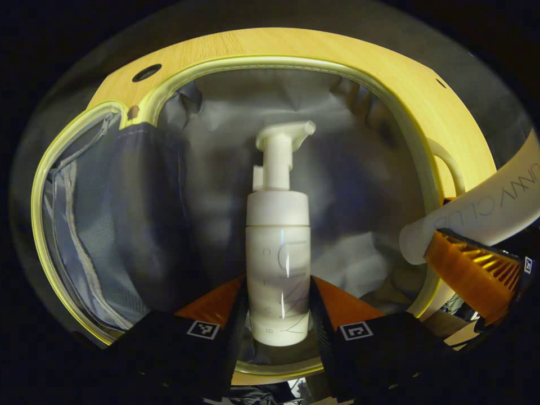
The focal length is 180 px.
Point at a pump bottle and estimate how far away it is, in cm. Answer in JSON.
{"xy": [278, 247], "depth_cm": 9.7}
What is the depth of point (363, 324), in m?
0.06
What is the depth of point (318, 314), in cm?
8.5
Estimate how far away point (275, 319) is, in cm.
9.1
